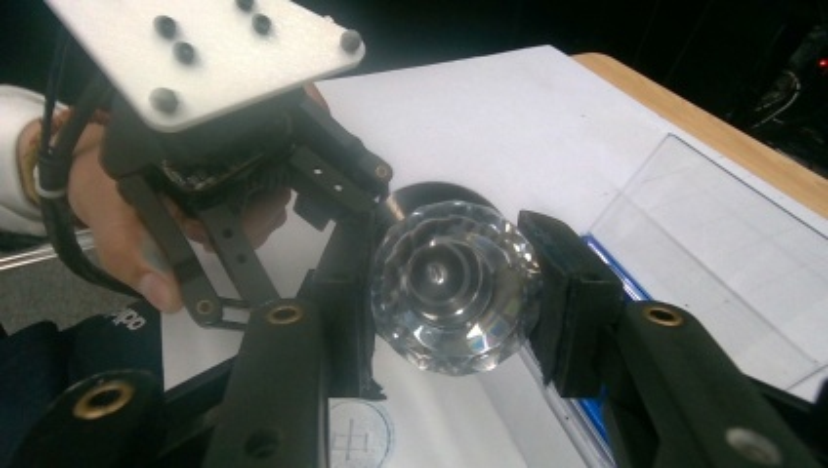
* **object width the faceted crystal knob:** 3.3 cm
* **distance from camera to the faceted crystal knob:** 8.7 cm
